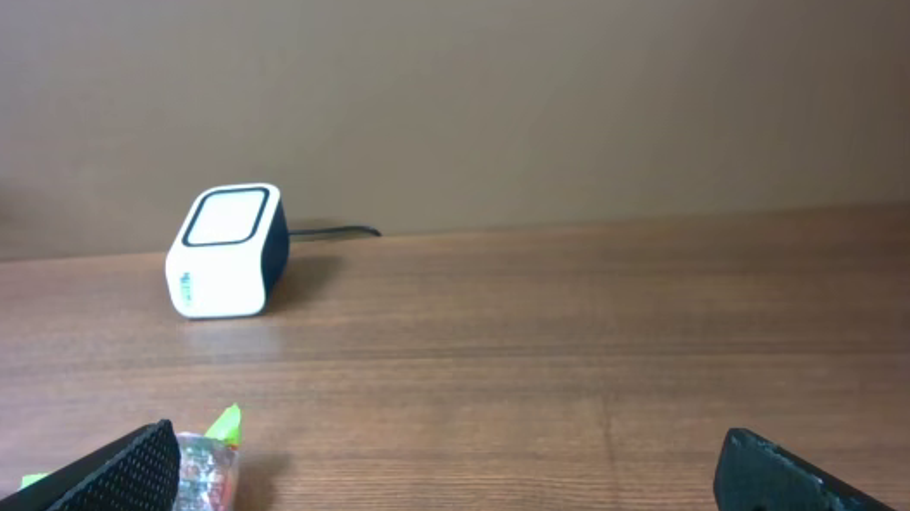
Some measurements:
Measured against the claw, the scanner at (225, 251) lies left.
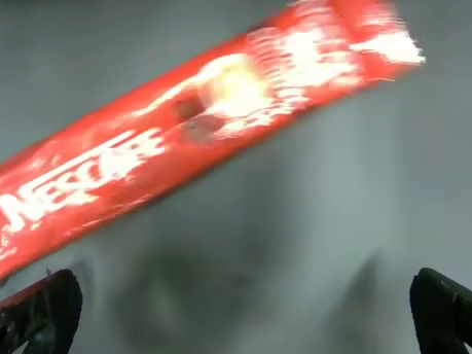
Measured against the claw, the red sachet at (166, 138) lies left.
